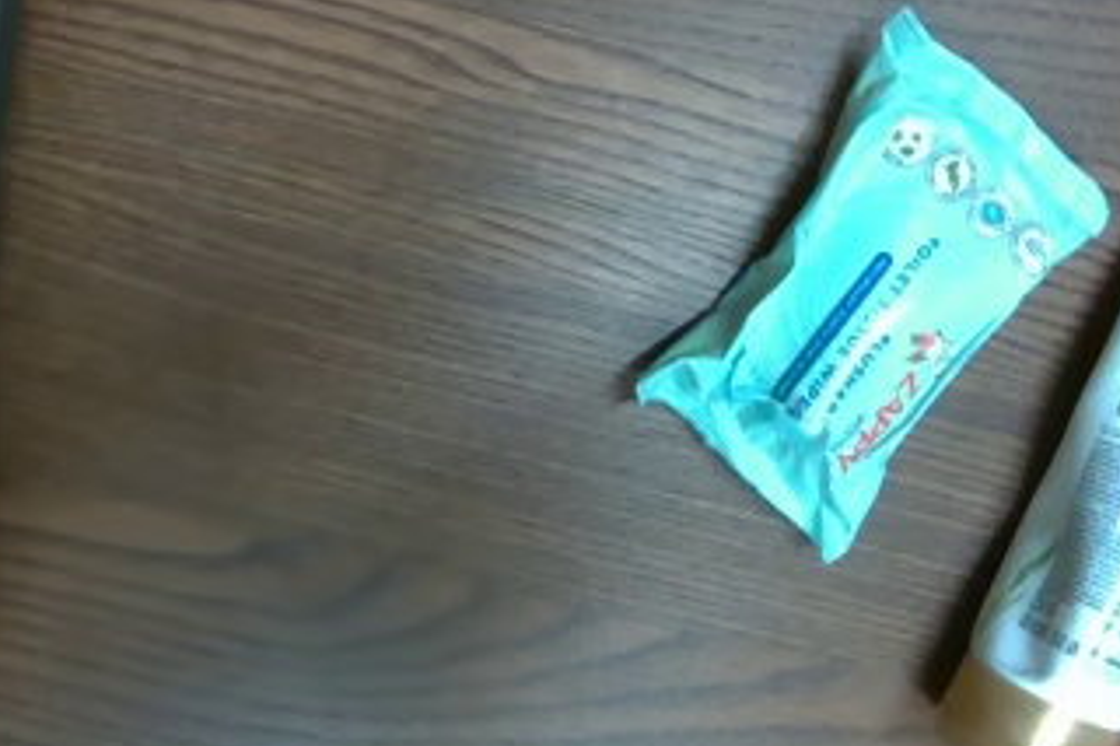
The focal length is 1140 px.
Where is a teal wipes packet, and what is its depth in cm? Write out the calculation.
Position in the image: (953, 204)
Endpoints: (731, 459), (1014, 102)
Size in the image = sqrt((1014 - 731)**2 + (459 - 102)**2) = 456 px
True size ~ 12.3 cm
Distance from the camera = focal length * true size / size in the image = 1140 * 12.3 / 456 = 30.8 cm
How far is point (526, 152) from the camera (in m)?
0.331
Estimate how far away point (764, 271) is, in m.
0.311
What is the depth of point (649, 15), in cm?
32.6
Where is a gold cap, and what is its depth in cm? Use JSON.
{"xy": [1009, 730], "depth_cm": 31.5}
